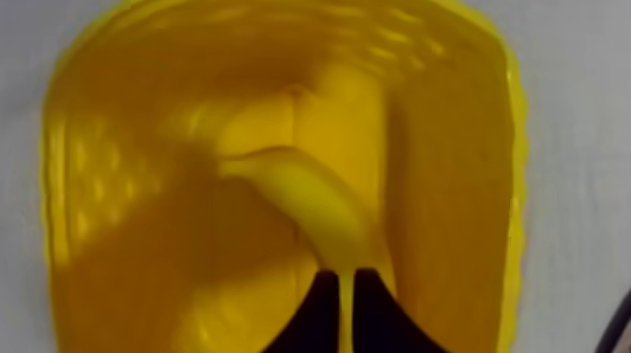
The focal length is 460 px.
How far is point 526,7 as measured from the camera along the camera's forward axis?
26.5cm

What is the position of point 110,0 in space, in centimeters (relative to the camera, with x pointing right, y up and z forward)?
(-14.2, 12.3, 27.8)

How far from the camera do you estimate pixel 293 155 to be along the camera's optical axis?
0.256 metres

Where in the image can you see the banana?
(308,203)

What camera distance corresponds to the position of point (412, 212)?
0.777 feet

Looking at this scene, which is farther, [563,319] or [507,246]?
[563,319]

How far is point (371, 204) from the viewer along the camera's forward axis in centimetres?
25.2

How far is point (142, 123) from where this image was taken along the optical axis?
247mm

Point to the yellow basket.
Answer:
(512, 138)

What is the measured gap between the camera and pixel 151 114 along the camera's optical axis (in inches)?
9.69

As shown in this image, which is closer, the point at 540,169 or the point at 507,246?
the point at 507,246

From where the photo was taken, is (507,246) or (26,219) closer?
(507,246)

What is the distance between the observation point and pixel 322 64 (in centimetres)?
24.2

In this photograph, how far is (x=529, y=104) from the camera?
0.266m

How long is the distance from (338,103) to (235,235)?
0.319 ft

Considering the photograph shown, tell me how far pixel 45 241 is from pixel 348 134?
220mm

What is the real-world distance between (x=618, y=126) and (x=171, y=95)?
0.935ft

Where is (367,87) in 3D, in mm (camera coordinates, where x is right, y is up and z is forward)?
(27, 48, 243)

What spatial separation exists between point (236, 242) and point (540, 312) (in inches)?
7.83
